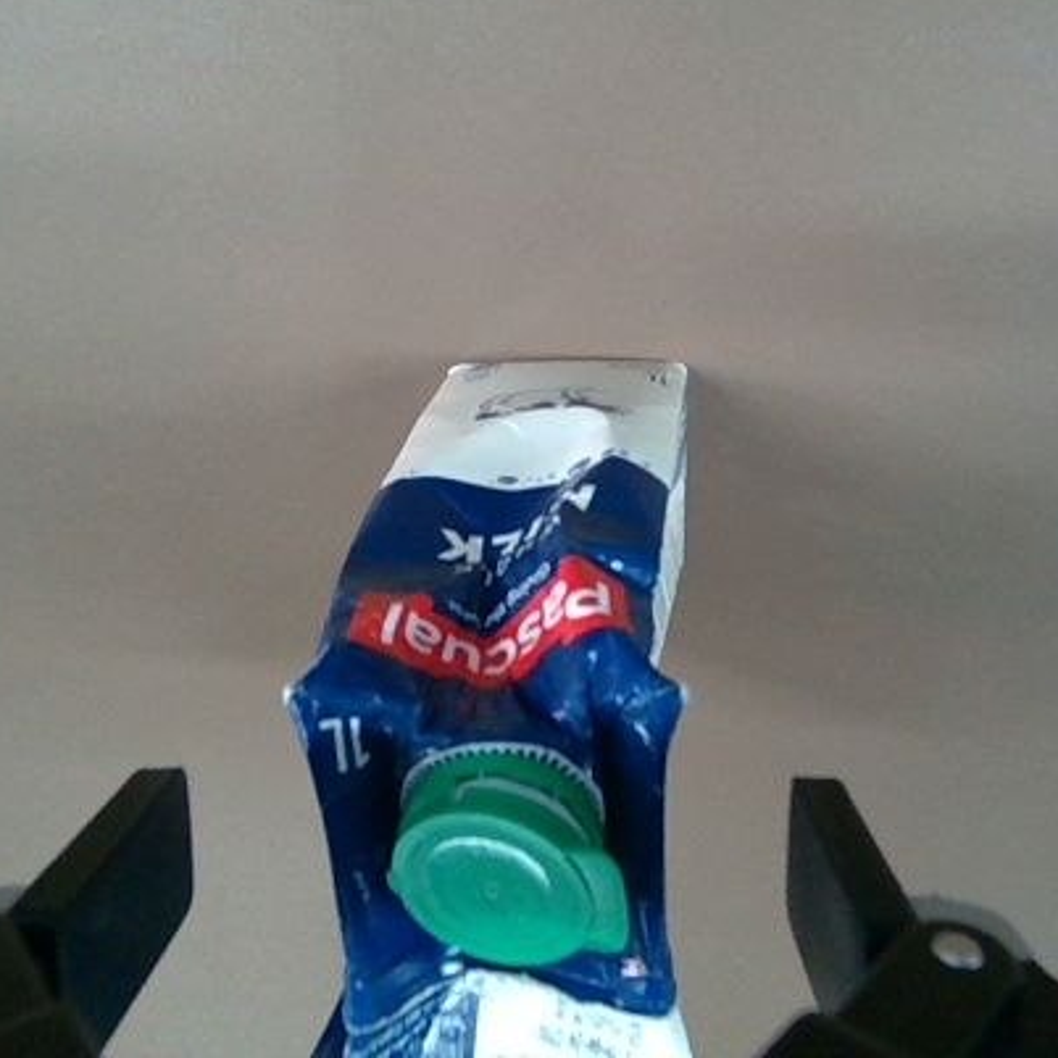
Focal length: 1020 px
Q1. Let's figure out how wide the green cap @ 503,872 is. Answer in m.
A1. 0.030 metres

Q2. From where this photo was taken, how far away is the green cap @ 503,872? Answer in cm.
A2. 14.0 centimetres

